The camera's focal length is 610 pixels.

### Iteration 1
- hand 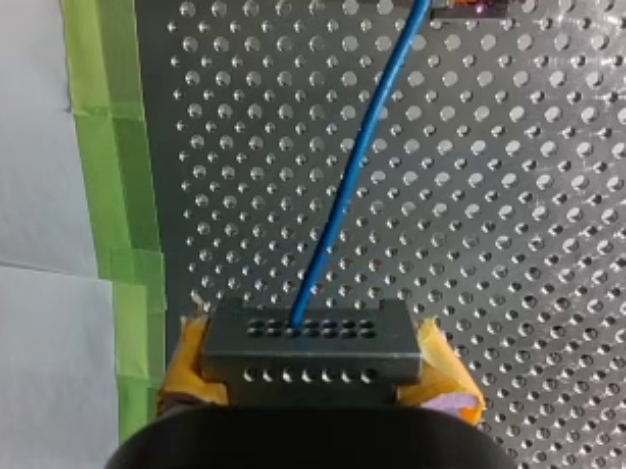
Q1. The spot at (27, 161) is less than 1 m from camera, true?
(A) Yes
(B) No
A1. A


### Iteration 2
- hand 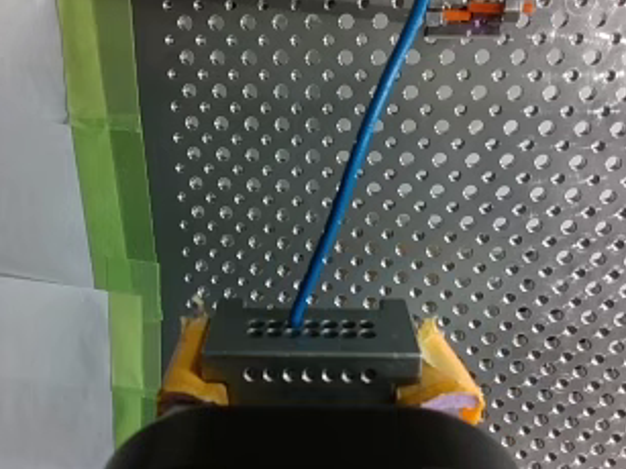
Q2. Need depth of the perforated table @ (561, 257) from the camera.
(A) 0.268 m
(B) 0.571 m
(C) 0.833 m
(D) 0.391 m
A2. D

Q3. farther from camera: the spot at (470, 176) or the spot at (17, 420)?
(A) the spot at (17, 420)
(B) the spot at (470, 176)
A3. A

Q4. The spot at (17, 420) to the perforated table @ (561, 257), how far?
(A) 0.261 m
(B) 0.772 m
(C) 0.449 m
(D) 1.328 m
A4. C

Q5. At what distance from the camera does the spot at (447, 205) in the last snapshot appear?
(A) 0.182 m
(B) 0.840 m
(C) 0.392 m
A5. C

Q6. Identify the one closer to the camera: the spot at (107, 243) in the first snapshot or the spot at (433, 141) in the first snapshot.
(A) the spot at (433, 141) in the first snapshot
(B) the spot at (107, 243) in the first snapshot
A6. A

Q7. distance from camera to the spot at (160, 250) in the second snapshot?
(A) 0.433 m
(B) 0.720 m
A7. A

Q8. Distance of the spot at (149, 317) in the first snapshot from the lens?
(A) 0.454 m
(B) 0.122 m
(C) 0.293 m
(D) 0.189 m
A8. A

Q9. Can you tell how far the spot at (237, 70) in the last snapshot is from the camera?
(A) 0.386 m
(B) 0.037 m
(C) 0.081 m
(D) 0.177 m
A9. A

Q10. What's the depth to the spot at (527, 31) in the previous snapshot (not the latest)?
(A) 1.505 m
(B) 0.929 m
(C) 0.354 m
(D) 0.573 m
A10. C

